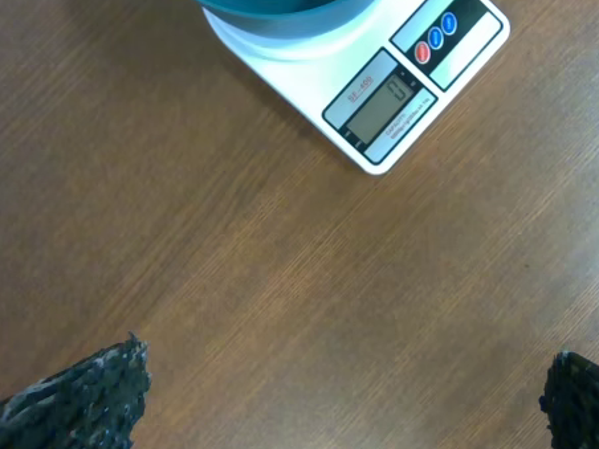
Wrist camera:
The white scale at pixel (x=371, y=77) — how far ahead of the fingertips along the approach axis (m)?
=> about 0.252 m
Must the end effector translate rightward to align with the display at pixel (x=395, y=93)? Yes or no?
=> yes
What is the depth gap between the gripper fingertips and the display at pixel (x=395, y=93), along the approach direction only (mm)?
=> about 248 mm
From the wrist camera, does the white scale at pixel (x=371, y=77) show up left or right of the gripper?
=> right
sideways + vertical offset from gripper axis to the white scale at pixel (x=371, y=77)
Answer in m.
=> 0.013 m to the right and 0.028 m up
